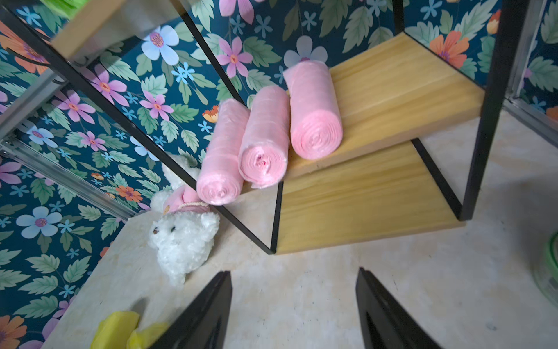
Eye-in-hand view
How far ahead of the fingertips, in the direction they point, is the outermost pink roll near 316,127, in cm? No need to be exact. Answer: roughly 10 cm
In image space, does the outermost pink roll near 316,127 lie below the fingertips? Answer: no
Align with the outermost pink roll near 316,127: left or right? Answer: right
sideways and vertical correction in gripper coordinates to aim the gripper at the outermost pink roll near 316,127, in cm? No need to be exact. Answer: 2 cm to the right; 4 cm up
